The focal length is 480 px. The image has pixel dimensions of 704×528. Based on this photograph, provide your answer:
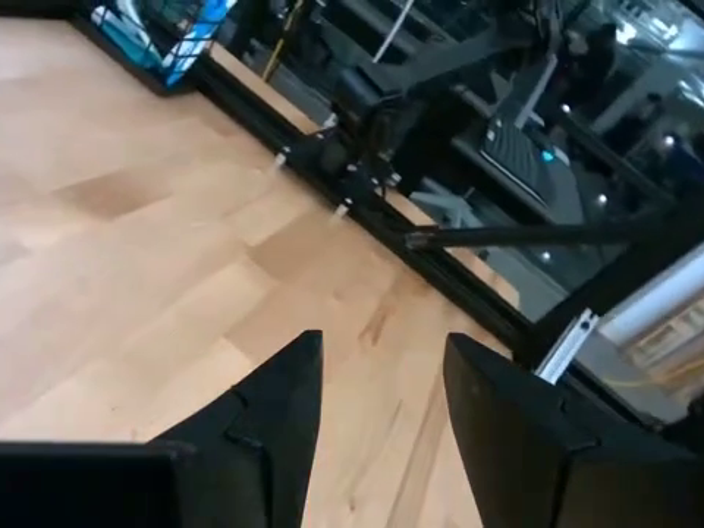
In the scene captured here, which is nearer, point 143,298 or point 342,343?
point 143,298

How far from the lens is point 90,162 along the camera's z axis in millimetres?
435

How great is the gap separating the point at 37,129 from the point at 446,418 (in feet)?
1.557

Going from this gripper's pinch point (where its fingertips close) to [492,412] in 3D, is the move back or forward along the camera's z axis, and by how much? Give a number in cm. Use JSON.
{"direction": "back", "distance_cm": 3.0}

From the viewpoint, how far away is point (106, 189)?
422 mm

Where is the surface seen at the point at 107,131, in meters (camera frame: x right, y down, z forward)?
(-0.252, -0.137, 0.480)

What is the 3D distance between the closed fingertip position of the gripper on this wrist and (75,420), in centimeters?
25.3

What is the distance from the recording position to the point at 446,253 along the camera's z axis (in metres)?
0.686

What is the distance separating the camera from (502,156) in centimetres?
101.7

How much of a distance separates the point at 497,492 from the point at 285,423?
3.9 centimetres

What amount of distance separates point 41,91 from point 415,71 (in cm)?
42.7

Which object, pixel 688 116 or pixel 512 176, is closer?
pixel 512 176

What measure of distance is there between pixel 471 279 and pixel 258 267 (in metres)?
0.331

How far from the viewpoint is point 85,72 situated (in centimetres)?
52.9

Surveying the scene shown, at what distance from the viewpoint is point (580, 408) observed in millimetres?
70

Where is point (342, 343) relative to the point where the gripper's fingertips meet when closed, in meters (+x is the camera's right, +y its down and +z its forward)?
(-0.017, 0.057, 0.350)

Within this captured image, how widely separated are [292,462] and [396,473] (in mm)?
350

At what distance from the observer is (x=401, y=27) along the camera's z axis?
0.974 meters

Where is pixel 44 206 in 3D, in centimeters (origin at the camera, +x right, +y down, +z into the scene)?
(-24.7, -4.6, 37.2)

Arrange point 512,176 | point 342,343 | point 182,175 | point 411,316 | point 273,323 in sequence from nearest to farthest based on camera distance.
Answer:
point 273,323 → point 342,343 → point 182,175 → point 411,316 → point 512,176

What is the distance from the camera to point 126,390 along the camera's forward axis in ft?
1.008

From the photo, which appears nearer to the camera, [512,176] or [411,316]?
[411,316]

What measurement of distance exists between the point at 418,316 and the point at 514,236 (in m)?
0.150

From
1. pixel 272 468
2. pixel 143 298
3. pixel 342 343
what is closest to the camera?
pixel 272 468

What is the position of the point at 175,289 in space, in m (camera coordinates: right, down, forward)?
(-0.147, 0.021, 0.389)

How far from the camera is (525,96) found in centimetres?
234.6

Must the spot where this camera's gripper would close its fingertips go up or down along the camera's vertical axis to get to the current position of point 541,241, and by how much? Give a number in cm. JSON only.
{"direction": "up", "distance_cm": 4.7}
